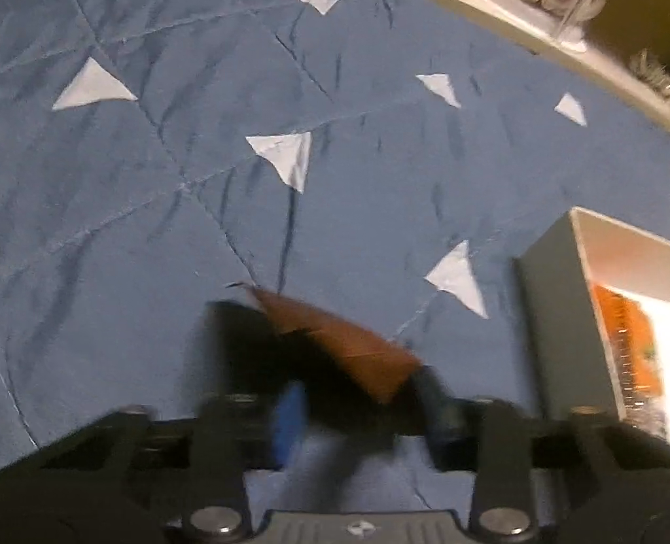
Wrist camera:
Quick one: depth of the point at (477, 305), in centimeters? 23.3
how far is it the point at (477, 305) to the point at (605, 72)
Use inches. 17.1
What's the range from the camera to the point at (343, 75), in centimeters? 27.8
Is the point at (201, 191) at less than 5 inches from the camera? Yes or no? No.
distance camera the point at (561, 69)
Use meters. 0.434
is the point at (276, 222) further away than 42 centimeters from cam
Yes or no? No.
